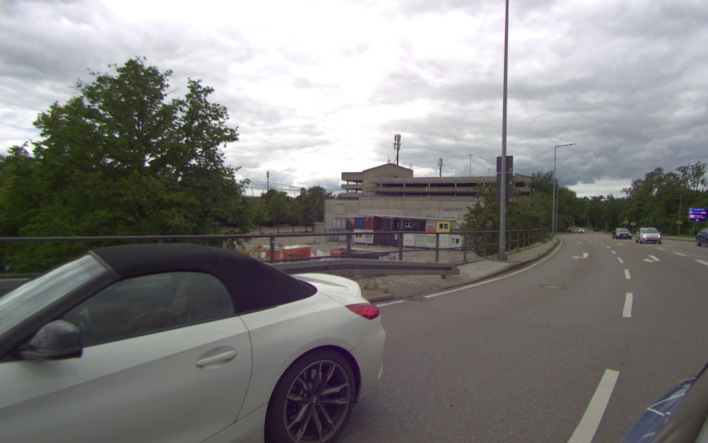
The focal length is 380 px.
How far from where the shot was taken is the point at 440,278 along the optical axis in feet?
32.3

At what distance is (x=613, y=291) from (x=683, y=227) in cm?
9317

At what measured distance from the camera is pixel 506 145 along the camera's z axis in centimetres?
1438

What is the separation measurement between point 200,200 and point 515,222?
25.2 m

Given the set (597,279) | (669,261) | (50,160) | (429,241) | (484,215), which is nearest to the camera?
(597,279)

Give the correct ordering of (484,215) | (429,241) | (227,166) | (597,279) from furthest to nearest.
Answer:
(429,241) > (484,215) > (227,166) > (597,279)

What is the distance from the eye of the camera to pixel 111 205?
15.2 metres

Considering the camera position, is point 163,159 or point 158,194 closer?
point 158,194

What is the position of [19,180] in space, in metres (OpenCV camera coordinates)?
(-16.74, -1.97, 19.08)

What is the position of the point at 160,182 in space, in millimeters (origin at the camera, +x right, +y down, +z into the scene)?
(-8713, -1693, 17212)

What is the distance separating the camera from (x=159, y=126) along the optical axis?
18401mm

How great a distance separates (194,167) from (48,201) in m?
7.99

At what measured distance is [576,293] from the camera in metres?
8.42

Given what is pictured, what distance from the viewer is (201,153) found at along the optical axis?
1923 cm

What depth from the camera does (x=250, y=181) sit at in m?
20.9

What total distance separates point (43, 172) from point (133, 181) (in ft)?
11.2

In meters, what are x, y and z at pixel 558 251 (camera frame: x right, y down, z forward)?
(11.59, 1.63, 21.81)

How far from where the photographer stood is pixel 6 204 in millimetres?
18617

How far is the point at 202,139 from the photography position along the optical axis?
61.6 feet

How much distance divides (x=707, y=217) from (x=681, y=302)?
84.2m

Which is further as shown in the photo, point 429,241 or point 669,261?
point 429,241

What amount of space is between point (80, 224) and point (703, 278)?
19.6 metres
